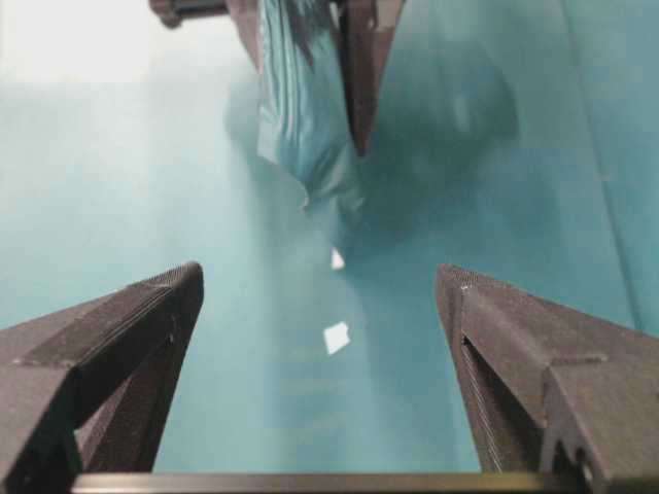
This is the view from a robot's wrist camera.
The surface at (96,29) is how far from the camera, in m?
The surface at (96,29) appears at a camera distance of 0.395 m.

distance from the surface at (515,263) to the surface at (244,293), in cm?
distance from the surface at (515,263) to the surface at (244,293) is roughly 14.5 cm

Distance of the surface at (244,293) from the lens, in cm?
In camera coordinates, the surface at (244,293) has a depth of 35.4 cm.

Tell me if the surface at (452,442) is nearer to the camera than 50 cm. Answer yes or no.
yes

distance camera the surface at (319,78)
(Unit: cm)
Along the camera's viewing axis, the surface at (319,78) is 24.1 cm out.

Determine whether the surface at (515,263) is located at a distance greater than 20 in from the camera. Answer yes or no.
no

